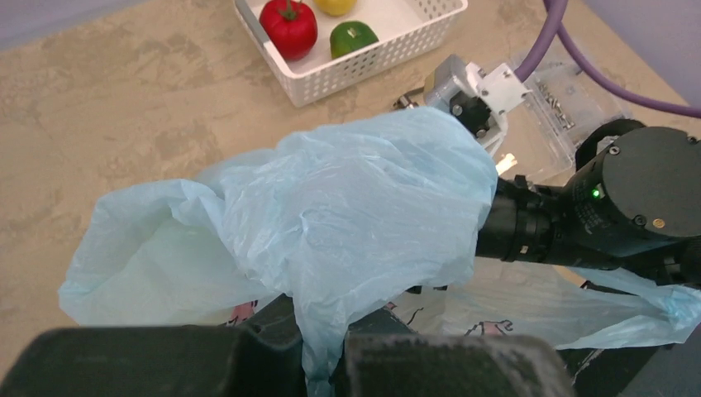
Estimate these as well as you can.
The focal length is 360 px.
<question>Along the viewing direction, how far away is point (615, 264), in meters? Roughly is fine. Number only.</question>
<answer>0.23</answer>
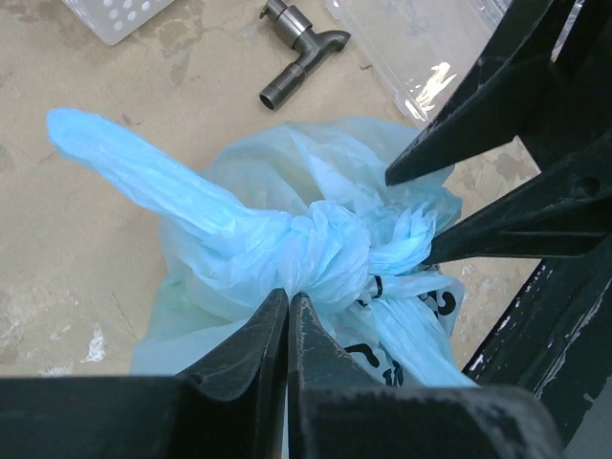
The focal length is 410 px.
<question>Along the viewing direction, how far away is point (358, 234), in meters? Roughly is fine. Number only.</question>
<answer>0.18</answer>
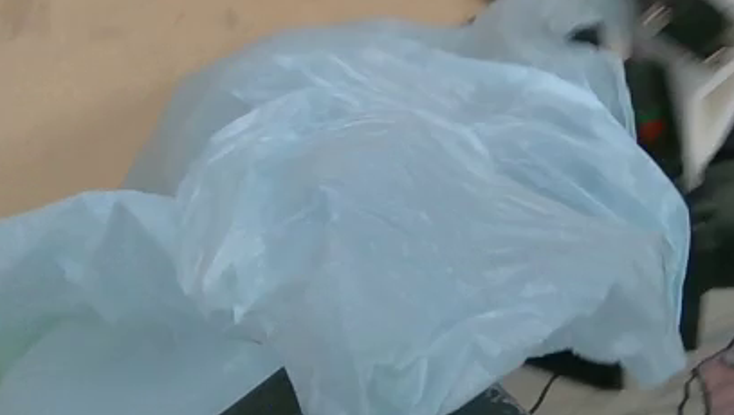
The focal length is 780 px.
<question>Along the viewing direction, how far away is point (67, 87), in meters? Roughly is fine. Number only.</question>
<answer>0.43</answer>
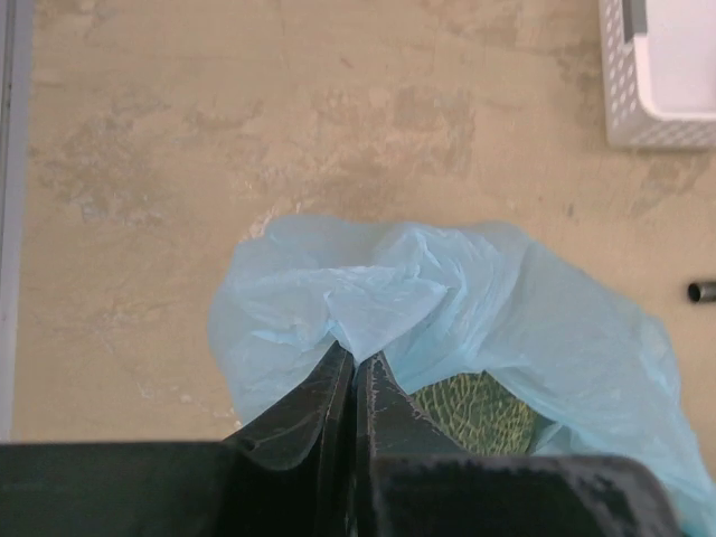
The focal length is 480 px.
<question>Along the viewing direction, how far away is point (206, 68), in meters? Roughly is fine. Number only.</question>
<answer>0.44</answer>
